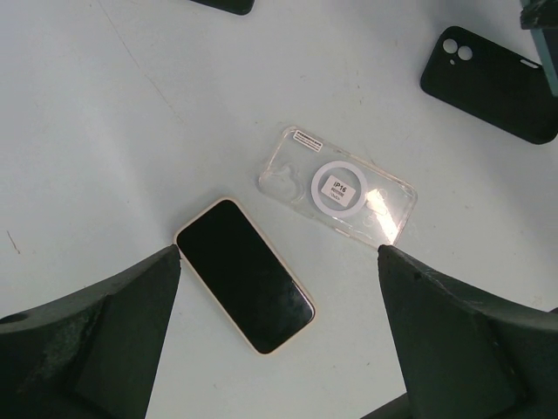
Advance the TCP 40 centimeters along its approach direction: would it remain short of the small label near x=336, y=189?
no
Side offset from my fingertips to the small label near x=336, y=189?
right: 5.6 centimeters
If the gripper were to line up with the thin black phone case near x=499, y=86, would it shift left or right?
right
Along the gripper's pointing direction, would the thin black phone case near x=499, y=86 lie beyond a 10 centimeters advance?
yes
